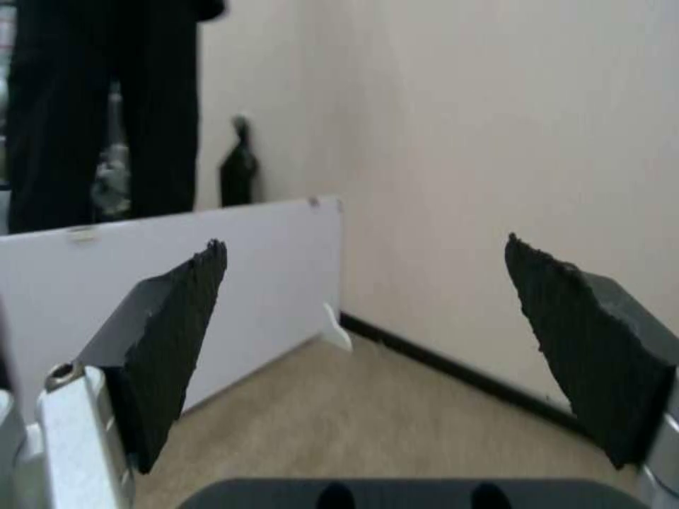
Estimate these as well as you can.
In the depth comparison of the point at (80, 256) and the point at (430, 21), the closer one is the point at (80, 256).
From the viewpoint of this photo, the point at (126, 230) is 75.1 cm away.
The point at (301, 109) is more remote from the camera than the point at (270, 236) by 37.7 cm.
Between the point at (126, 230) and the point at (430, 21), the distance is 95.8 cm.
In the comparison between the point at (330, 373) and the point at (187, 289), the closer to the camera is the point at (187, 289).
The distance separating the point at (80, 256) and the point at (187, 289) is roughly 76.5 cm.
